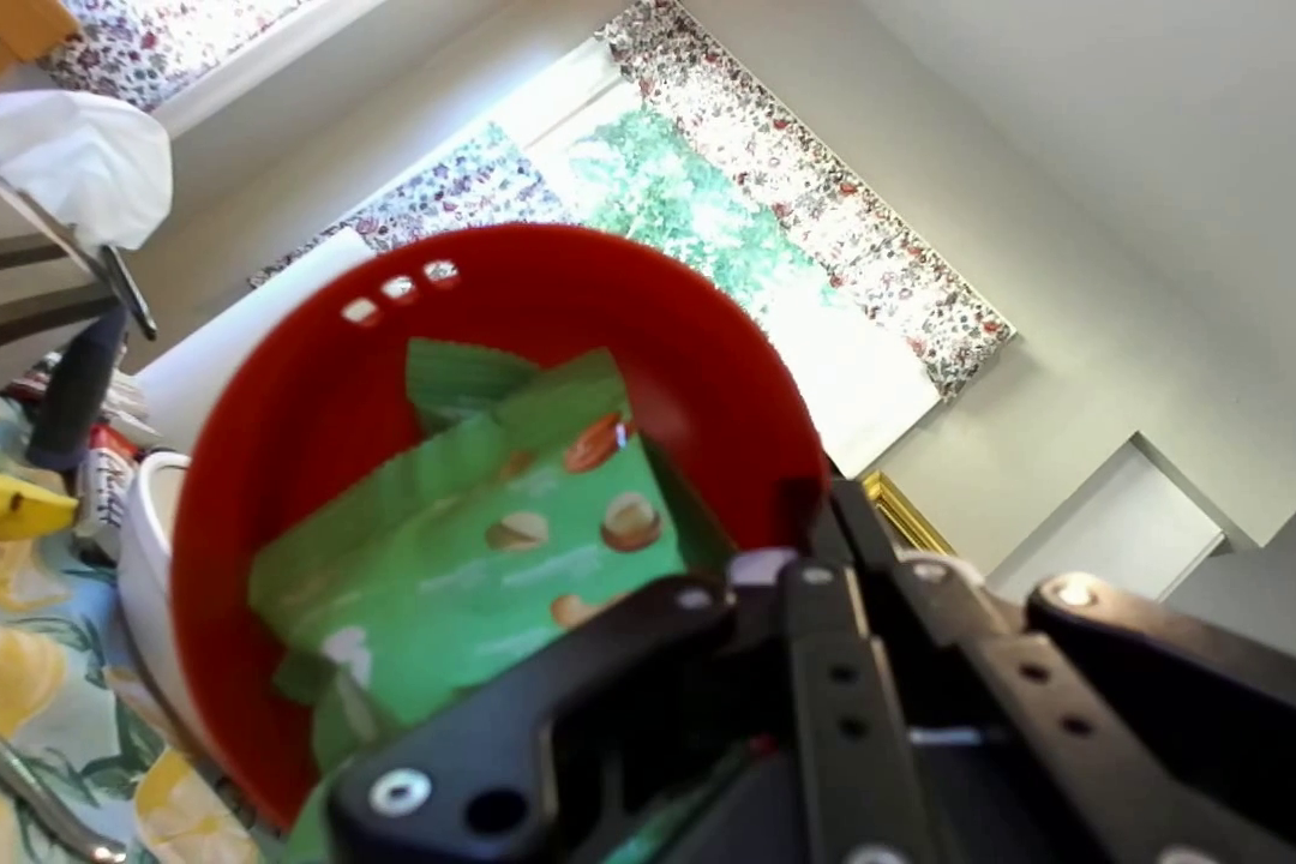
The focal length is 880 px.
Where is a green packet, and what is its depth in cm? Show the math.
Position in the image: (495, 539)
Edges: (298, 651), (644, 452)
Apparent span = √((644 − 298)² + (651 − 452)²) = 399 px
Physical span ≈ 6.9 cm
Distance from the camera = focal length × physical span ÷ apparent span = 880 × 6.9 ÷ 399 = 15.2 cm
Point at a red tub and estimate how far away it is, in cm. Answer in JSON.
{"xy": [567, 300], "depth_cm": 18.4}
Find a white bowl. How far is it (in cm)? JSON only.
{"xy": [145, 576], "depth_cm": 48.5}
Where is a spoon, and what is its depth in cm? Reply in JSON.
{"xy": [11, 765], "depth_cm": 35.6}
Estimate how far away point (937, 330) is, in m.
2.189
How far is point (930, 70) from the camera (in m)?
2.344
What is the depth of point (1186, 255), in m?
2.099
